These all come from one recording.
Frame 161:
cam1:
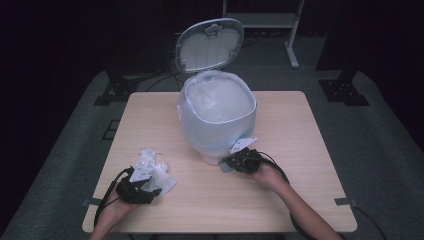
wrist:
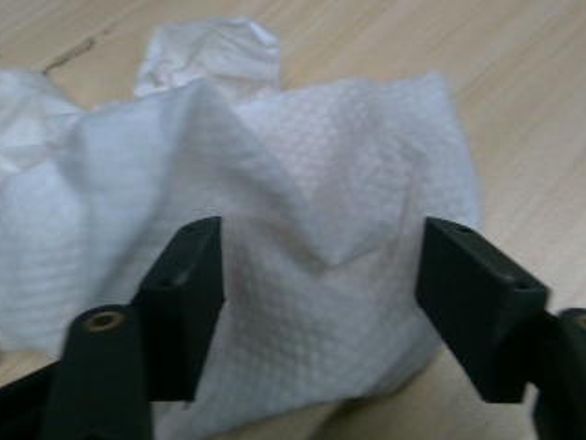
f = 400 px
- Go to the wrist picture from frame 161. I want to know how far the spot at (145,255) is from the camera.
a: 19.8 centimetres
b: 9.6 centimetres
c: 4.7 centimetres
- b: 9.6 centimetres
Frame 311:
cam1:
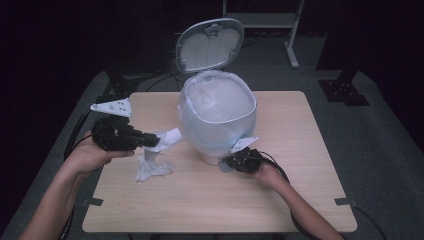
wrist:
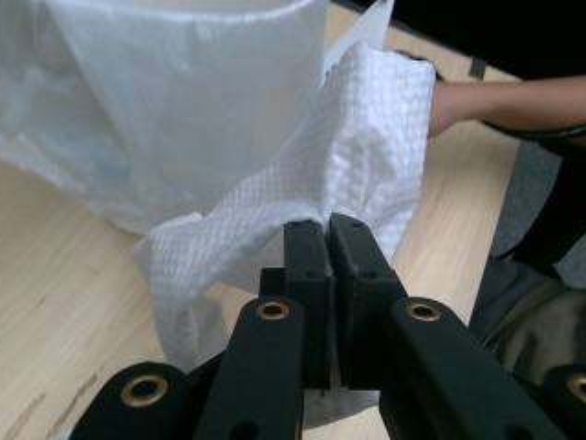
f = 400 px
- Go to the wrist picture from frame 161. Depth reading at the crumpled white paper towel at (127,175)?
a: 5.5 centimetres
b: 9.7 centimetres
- b: 9.7 centimetres
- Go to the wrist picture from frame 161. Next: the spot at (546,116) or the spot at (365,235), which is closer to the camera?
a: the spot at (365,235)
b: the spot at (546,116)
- a: the spot at (365,235)
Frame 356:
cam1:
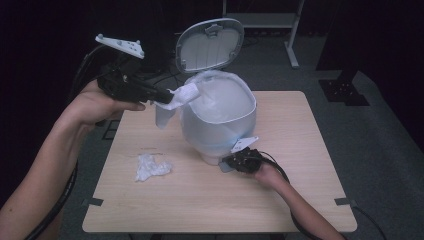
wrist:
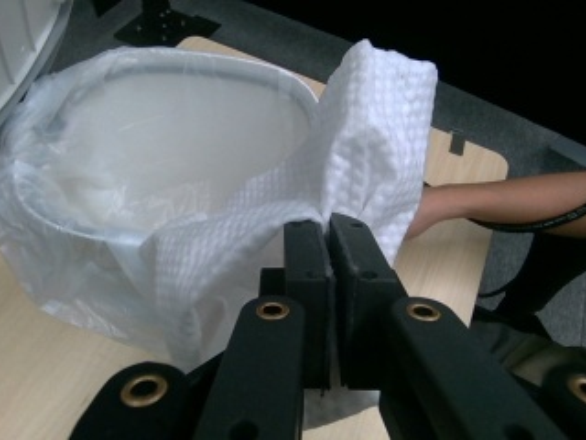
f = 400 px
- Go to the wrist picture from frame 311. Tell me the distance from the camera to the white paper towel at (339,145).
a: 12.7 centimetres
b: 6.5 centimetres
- a: 12.7 centimetres
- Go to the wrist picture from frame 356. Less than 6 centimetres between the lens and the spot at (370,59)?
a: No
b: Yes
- a: No
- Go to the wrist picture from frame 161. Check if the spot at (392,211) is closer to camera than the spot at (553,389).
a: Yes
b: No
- b: No
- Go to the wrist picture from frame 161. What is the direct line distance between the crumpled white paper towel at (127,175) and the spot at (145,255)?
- 2.0 centimetres
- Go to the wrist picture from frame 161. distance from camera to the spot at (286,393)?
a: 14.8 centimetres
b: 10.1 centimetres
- b: 10.1 centimetres
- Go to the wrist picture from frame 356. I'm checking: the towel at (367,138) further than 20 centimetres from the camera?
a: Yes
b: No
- b: No
